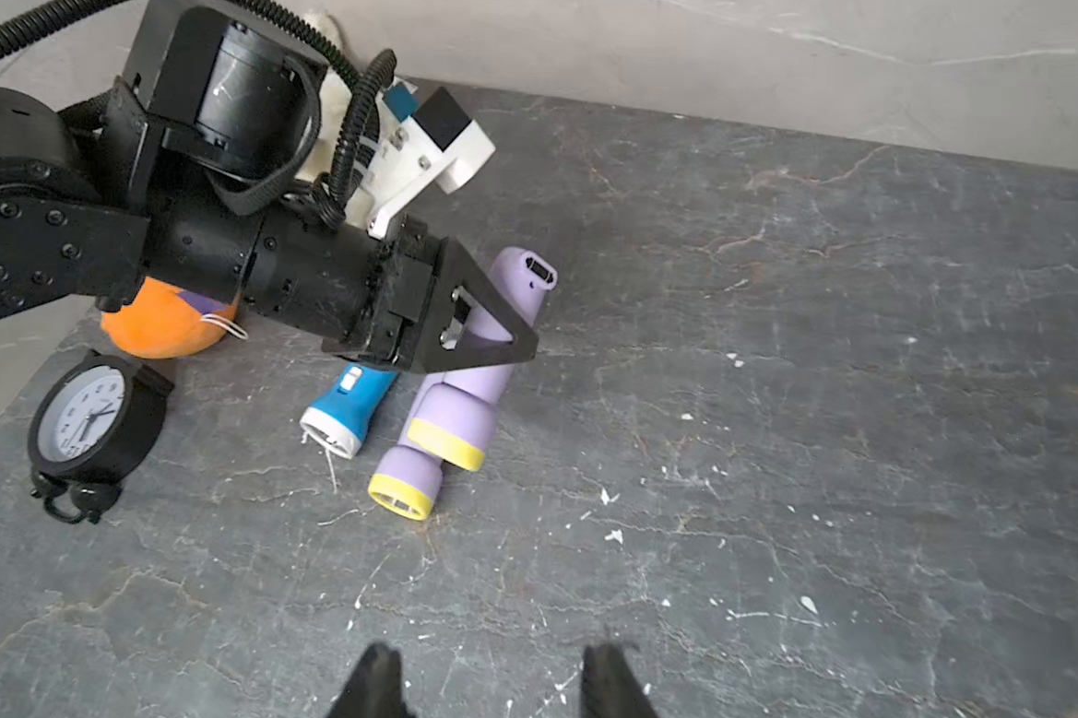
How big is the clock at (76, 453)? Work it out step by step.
True size ≈ 13.8 cm
Edge pixels: (43, 505), (136, 362)
Apparent size = √((136 - 43)² + (505 - 362)²) = 171 px
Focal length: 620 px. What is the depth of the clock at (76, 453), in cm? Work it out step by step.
Distance from the camera = focal length × true size / apparent size = 620 × 13.8 / 171 = 50.0 cm
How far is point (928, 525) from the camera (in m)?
0.347
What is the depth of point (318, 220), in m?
0.278
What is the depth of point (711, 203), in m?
0.500
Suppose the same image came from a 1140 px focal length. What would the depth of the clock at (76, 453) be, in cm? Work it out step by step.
Distance from the camera = focal length × true size / apparent size = 1140 × 13.8 / 171 = 92.0 cm
